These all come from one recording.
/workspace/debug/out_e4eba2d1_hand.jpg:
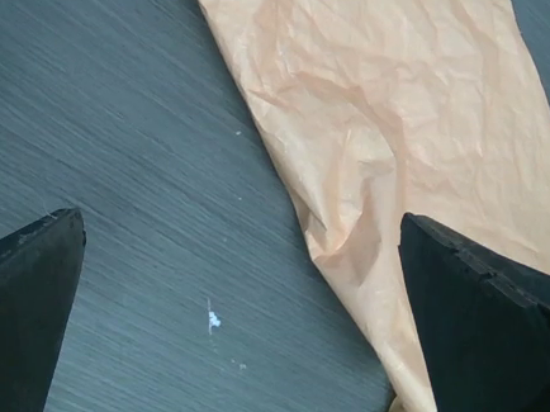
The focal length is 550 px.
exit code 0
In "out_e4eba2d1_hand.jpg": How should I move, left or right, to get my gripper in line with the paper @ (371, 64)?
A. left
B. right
B. right

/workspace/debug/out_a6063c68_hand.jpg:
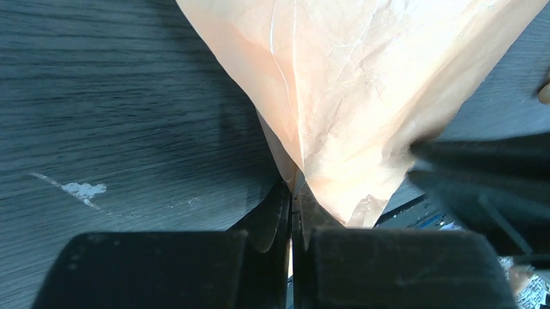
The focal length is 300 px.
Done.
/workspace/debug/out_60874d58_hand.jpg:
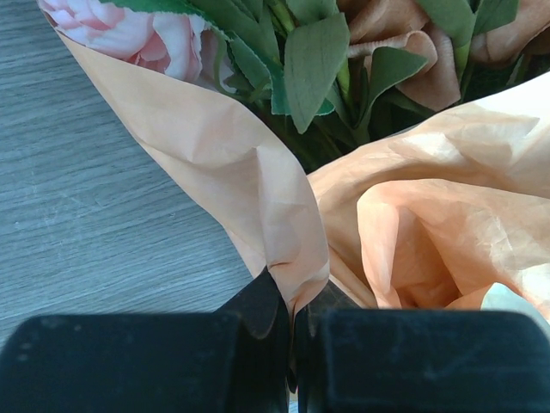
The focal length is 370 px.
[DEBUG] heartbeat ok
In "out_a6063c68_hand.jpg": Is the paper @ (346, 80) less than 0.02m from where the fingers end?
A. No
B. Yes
A. No

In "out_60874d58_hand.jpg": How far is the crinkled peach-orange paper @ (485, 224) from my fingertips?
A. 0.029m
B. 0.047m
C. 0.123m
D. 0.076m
D. 0.076m

